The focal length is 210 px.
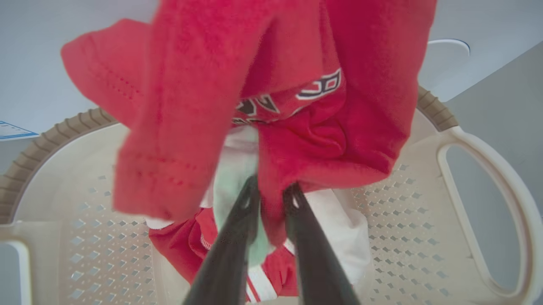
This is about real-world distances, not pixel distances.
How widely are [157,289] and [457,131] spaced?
0.296m

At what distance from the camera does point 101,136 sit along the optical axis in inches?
5.58

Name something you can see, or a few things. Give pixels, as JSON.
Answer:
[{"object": "basket", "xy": [488, 169]}, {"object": "red garment", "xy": [297, 84]}]

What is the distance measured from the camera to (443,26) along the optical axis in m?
0.140

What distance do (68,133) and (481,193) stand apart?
0.463m

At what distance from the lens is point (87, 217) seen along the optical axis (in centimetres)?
18.4

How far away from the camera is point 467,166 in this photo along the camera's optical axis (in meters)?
0.284

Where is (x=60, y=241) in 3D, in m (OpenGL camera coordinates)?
(-0.178, -0.080, -0.164)

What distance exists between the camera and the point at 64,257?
0.542 feet

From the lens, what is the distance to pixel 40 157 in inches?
5.37

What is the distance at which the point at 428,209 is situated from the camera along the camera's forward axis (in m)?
0.125

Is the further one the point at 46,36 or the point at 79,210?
the point at 79,210

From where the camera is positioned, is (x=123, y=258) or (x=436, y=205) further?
(x=123, y=258)

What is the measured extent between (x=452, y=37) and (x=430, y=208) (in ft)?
0.437

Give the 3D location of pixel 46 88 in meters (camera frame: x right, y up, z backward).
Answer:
(-0.174, 0.046, -0.150)

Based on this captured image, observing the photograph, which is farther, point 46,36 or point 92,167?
point 92,167

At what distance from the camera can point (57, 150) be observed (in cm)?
13.9

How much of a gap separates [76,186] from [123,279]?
4.39 inches
